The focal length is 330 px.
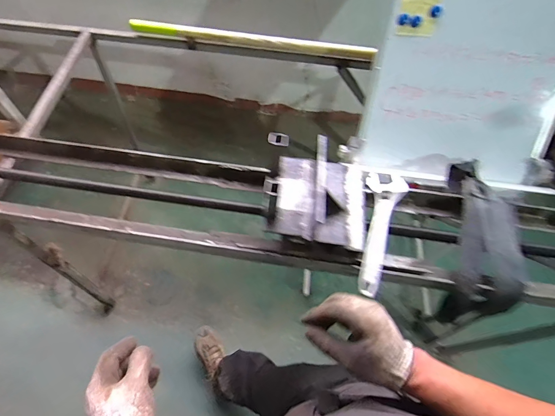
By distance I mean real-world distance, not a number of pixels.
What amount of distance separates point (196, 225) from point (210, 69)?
2.971 feet

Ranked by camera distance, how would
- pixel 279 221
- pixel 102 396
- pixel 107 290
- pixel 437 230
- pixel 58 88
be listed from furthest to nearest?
pixel 107 290
pixel 58 88
pixel 437 230
pixel 279 221
pixel 102 396

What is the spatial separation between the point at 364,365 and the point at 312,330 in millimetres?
77

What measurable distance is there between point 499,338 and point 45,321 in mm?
1696

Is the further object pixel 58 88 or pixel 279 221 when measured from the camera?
pixel 58 88

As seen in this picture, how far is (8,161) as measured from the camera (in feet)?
2.499

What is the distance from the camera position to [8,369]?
120.0 cm

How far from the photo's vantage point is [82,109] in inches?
73.25

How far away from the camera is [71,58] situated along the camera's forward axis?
0.967m

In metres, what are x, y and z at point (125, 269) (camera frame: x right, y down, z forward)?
(-0.722, 0.289, 1.494)

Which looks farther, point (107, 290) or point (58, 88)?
point (107, 290)

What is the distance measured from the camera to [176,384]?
4.377 ft

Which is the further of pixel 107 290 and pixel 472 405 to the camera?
pixel 107 290

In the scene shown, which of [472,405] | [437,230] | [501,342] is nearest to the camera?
[472,405]

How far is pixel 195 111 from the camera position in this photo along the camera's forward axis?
1968 millimetres

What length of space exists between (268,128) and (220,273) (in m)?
0.999

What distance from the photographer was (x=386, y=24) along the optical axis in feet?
2.978

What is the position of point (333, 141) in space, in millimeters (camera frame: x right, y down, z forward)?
(322, -398, 2000)

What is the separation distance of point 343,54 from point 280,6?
0.901 metres

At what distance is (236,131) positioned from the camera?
6.628 feet

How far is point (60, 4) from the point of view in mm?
1529

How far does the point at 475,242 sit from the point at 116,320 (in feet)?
4.596

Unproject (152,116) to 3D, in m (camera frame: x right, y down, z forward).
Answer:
(-0.749, -0.545, 1.901)
